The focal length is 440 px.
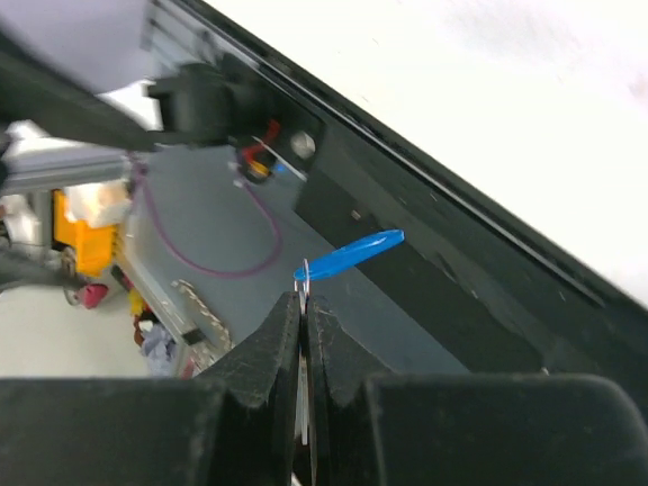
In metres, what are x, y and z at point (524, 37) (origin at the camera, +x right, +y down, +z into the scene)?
(0.158, -0.162, 0.350)

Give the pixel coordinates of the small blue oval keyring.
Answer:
[350,254]

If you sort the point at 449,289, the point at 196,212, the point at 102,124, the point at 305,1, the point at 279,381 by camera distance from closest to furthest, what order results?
the point at 279,381 < the point at 102,124 < the point at 449,289 < the point at 305,1 < the point at 196,212

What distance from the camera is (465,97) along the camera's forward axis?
15.45 inches

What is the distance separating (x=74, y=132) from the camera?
0.165 meters

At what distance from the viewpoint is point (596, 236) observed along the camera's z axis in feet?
1.144

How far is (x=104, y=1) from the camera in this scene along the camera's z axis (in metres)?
0.631

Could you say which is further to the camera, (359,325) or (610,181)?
(359,325)

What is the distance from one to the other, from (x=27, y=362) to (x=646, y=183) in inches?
113.32

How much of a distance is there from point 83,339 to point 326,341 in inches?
116.23

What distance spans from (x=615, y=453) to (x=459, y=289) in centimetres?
42.4

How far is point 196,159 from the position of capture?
2.290ft

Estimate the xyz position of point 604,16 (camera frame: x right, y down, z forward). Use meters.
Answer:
(0.197, -0.160, 0.314)

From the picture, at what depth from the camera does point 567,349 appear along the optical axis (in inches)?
15.06

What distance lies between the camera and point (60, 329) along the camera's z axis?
2.620 m

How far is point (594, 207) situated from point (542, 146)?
62 mm

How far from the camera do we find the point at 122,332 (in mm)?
2726

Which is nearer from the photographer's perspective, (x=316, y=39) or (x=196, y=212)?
(x=316, y=39)
